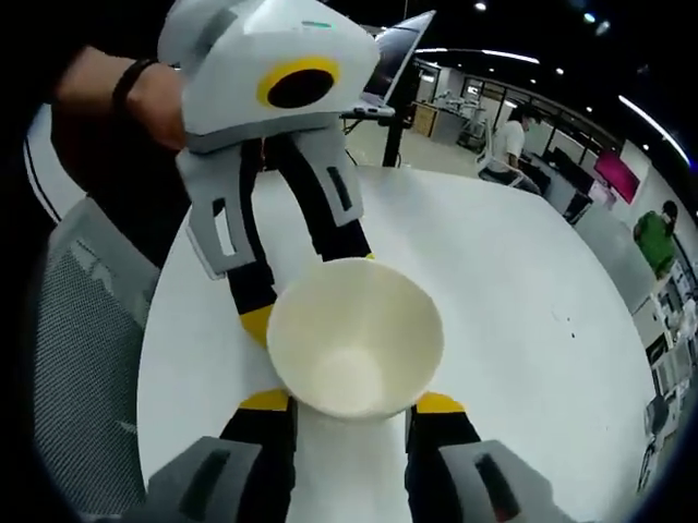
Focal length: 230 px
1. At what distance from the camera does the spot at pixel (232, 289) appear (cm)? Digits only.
10.2
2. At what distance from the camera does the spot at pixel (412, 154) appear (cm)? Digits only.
288.0
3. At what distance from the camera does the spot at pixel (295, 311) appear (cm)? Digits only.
9.4
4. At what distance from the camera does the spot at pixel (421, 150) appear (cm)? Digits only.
311.0
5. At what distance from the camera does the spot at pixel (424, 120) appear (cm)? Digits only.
368.9
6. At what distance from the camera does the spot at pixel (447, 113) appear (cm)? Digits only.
334.1
